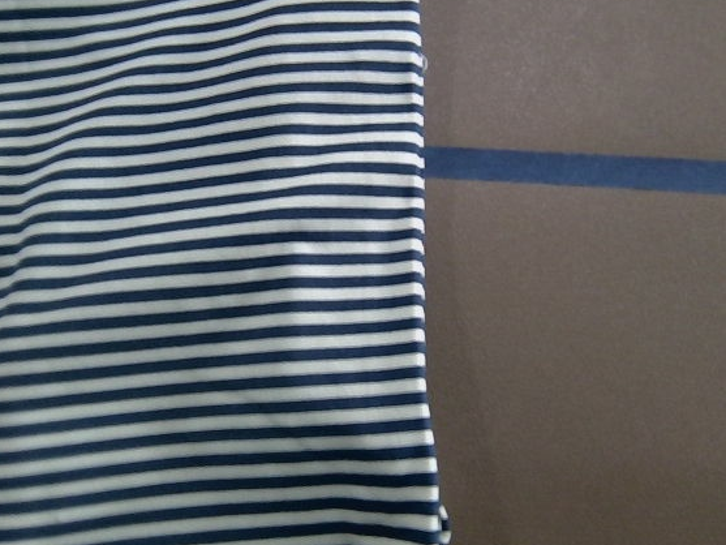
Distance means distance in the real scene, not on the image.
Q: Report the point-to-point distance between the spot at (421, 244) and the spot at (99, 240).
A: roughly 9.3 cm
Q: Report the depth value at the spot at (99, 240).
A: roughly 17.3 cm
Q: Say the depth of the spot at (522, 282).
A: roughly 17.2 cm
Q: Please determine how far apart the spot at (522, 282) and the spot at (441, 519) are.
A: roughly 6.7 cm
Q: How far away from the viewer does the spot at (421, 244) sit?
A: roughly 17.0 cm
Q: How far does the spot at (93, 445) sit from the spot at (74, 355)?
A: roughly 2.5 cm
